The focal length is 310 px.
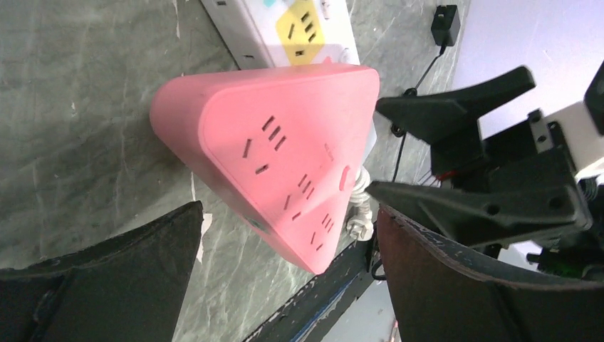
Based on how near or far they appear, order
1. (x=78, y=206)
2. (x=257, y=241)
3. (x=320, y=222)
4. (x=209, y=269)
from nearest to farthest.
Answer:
1. (x=78, y=206)
2. (x=320, y=222)
3. (x=209, y=269)
4. (x=257, y=241)

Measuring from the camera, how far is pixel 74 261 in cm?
7.7

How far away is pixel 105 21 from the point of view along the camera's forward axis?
0.397ft

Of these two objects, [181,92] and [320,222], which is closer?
[181,92]

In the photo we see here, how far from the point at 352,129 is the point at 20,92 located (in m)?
0.149

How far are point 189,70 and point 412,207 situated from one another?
169 mm

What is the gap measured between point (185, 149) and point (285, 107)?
0.045 m

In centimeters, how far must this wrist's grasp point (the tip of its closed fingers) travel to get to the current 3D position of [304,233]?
3.0

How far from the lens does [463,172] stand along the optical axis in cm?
26.9

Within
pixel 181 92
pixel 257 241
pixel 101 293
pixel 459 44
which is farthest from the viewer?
pixel 459 44

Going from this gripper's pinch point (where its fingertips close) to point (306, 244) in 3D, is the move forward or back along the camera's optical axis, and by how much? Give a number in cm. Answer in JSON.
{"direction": "forward", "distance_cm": 2.9}

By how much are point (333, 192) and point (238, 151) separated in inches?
3.33

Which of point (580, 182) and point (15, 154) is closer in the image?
point (15, 154)

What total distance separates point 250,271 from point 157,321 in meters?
0.142

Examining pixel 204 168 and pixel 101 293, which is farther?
pixel 204 168

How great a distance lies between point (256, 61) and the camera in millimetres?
162

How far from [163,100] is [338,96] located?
8.6 centimetres

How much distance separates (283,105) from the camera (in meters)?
0.129

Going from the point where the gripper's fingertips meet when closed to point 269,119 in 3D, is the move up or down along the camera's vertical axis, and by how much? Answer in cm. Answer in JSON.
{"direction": "up", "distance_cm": 3.9}

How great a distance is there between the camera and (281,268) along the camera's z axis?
0.279 meters

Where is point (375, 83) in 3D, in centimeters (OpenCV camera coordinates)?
(4.6, -5.5, 18.9)

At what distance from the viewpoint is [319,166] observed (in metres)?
0.165

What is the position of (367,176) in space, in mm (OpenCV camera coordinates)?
(65, 3, 298)

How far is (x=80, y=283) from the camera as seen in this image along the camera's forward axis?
0.067 metres

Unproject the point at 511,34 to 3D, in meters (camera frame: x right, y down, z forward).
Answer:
(0.399, -0.263, 0.578)

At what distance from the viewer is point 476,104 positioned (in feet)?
0.840

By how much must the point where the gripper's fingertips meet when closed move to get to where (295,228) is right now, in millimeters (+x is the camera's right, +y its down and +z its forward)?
(3, 12, 15)
